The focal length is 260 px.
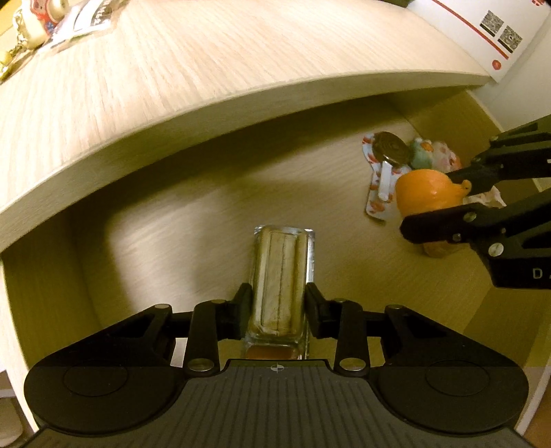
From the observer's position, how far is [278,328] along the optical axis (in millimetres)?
127

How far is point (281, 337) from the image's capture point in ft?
0.41

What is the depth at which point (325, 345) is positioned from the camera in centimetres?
15.8

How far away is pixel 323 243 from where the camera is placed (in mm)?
181

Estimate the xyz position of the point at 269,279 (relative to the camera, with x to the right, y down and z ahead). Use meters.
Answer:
(-0.005, 0.027, 0.137)

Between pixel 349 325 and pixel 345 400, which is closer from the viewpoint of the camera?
pixel 345 400

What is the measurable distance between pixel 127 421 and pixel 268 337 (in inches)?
3.71

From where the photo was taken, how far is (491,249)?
82mm

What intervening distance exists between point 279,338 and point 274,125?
0.17 m

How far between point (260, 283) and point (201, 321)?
0.06 meters

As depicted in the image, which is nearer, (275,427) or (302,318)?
(275,427)

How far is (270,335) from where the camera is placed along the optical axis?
0.13m

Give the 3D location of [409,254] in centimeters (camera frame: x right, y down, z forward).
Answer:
(10.9, 2.0, 19.4)

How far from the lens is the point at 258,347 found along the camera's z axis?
12.2cm

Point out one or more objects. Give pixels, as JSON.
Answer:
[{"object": "clear packet", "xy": [281, 275]}]

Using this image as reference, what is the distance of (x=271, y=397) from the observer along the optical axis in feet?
0.16

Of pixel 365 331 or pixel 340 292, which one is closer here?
pixel 365 331

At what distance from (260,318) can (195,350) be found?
0.07 m
